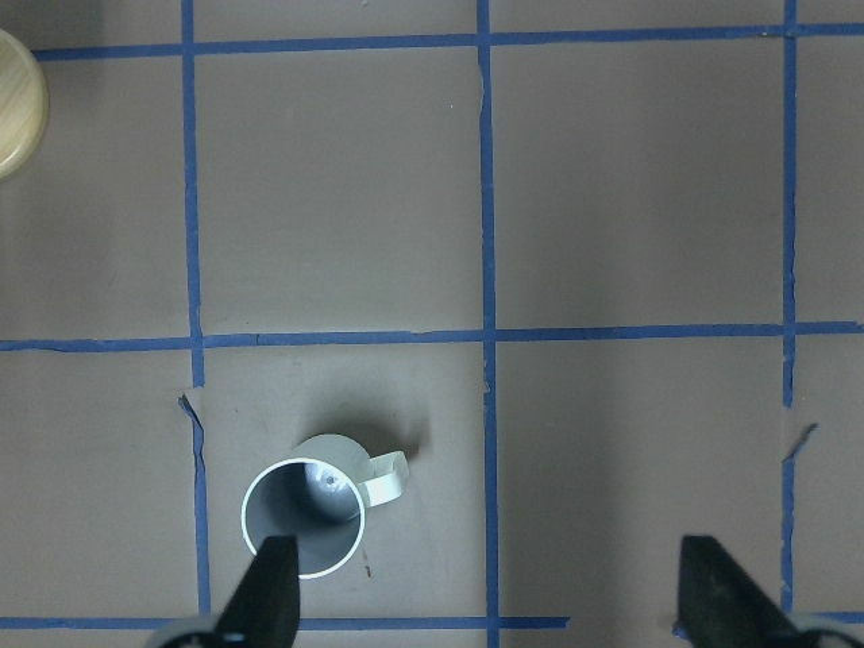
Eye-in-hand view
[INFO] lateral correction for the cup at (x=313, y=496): Left
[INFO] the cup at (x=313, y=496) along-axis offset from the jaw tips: 14 in
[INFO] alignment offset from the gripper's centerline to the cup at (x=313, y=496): Left by 5 in and down by 5 in
